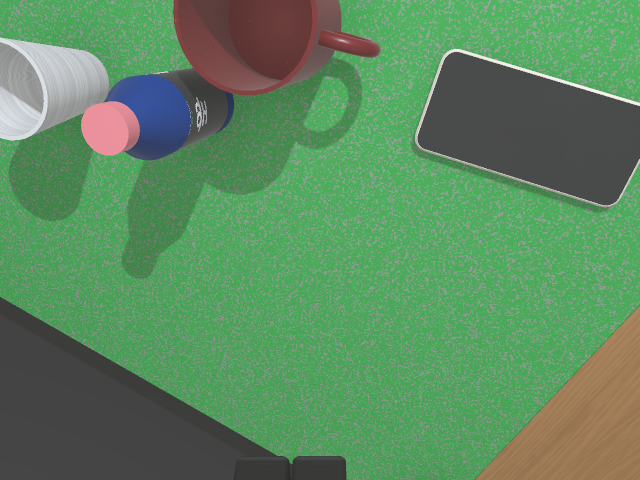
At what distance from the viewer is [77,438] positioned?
60.7cm

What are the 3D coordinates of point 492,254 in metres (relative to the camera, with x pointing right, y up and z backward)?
(0.143, -0.012, -0.442)

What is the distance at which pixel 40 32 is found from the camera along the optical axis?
0.45 m

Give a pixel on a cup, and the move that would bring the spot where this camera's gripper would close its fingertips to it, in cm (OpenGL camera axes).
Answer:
(60,82), offset (-18.0, 16.2, -26.7)

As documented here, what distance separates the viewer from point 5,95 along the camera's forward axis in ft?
1.34

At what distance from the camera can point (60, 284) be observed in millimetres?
539

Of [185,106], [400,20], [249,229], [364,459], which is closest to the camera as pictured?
[185,106]

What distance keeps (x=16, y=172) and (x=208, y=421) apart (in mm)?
400

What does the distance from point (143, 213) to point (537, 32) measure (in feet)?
1.18

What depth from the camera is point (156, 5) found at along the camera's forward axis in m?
0.42

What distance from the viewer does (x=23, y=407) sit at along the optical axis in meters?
0.61

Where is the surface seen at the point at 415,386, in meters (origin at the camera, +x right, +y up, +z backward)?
(0.090, -0.138, -0.502)

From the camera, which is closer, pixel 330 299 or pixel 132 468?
pixel 330 299

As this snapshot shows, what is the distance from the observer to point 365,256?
1.525 feet

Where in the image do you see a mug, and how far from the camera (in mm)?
(263, 41), 413 mm

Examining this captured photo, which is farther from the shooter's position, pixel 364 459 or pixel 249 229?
pixel 364 459

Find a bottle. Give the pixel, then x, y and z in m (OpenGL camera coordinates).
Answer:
(157, 114), at (-0.101, 0.078, -0.332)

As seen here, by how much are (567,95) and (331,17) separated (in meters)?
0.18

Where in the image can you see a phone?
(531, 128)

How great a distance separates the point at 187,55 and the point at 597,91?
0.933ft

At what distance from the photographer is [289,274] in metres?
0.48
